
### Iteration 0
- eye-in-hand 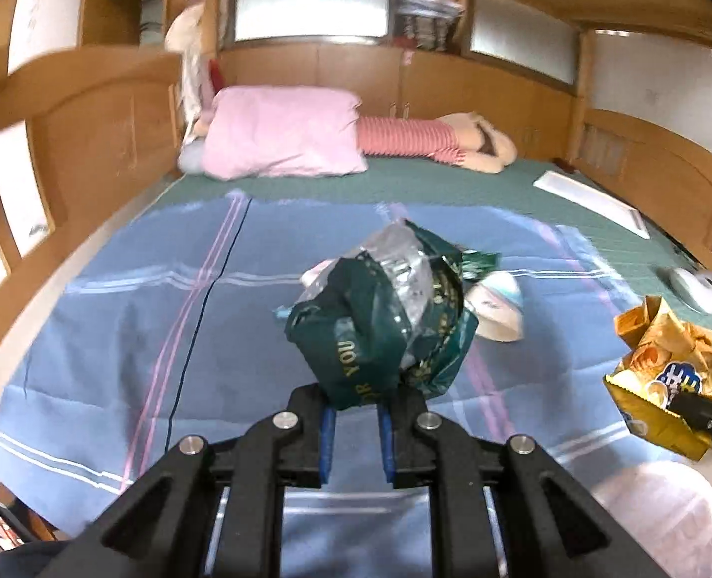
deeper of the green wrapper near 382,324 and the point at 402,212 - the point at 402,212
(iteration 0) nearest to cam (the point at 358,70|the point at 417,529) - the point at 417,529

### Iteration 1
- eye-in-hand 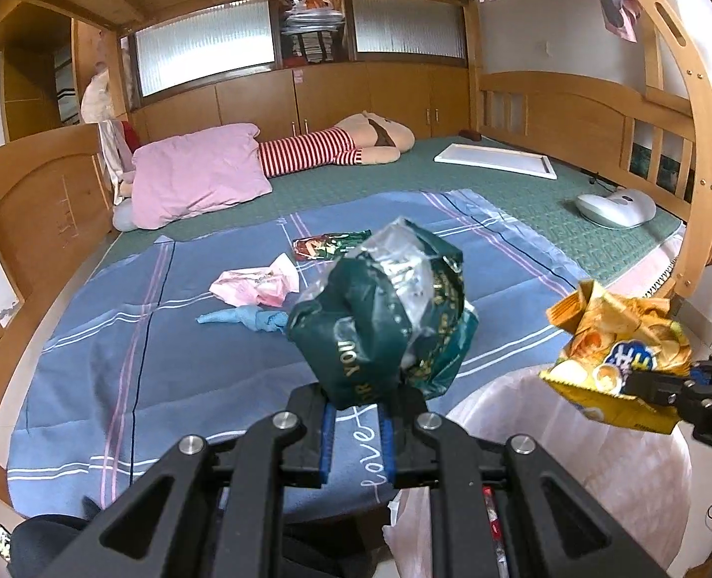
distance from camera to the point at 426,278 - 3.4 in
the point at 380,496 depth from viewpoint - 9.8 in
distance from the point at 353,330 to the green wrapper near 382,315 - 0.4 in
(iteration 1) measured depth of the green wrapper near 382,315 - 3.0 in
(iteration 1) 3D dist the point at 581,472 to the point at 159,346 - 23.9 in

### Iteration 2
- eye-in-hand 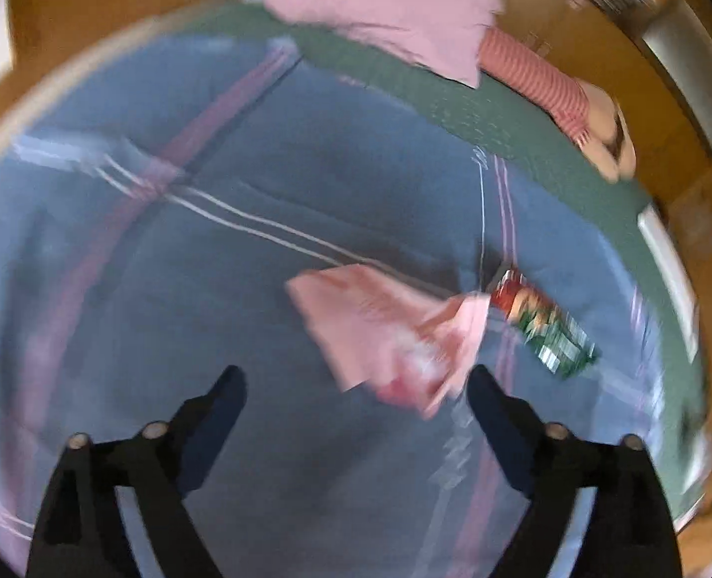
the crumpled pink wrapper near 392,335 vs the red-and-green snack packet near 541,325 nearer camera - the crumpled pink wrapper
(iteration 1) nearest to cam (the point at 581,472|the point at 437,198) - the point at 581,472
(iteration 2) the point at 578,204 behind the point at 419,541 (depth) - 11.7 in
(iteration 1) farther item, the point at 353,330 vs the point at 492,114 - the point at 492,114
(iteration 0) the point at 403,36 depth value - 43.9 in
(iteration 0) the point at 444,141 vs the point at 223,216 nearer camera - the point at 223,216
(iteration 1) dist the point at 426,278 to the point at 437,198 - 27.6 in
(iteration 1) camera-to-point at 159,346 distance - 15.4 in
